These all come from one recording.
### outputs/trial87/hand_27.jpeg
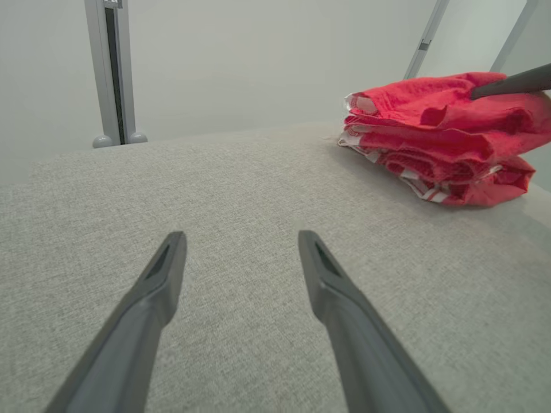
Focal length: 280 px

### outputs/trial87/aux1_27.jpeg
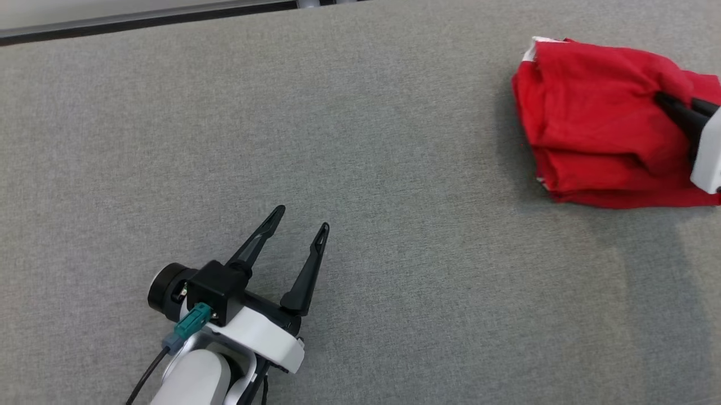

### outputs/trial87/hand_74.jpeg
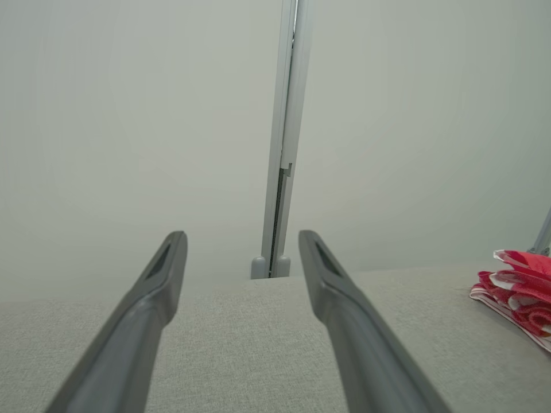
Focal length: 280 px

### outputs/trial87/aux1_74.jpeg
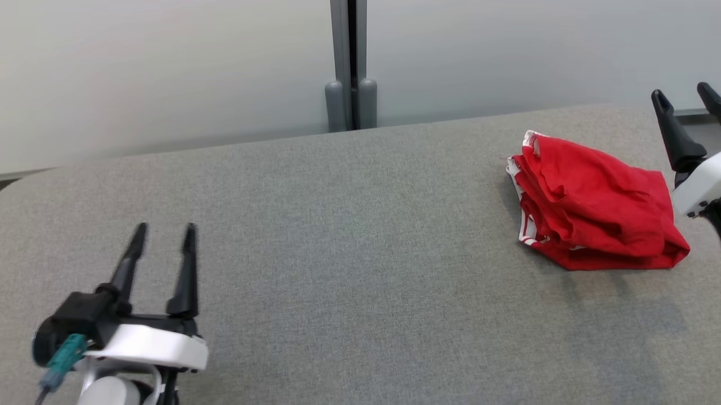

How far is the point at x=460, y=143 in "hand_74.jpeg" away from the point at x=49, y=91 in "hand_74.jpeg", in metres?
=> Approx. 1.028 meters
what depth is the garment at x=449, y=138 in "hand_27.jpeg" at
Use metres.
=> Approx. 0.276 meters
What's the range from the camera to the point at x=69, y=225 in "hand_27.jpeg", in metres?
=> Approx. 0.174 meters
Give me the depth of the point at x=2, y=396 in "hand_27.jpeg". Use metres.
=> Approx. 0.093 meters
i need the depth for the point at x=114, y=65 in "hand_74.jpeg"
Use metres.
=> Approx. 0.541 meters
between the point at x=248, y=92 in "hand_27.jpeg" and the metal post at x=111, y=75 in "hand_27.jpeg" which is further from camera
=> The point at x=248, y=92 in "hand_27.jpeg"
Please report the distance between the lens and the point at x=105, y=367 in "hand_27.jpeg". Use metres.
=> Approx. 0.053 meters
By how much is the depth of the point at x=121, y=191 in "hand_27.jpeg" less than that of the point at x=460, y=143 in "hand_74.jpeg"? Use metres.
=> 0.634 meters
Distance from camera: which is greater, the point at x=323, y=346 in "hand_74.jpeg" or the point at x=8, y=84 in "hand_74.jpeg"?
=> The point at x=8, y=84 in "hand_74.jpeg"
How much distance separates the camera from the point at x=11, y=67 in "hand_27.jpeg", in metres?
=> Approx. 0.410 meters
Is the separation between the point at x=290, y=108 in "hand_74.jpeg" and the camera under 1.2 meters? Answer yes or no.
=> Yes
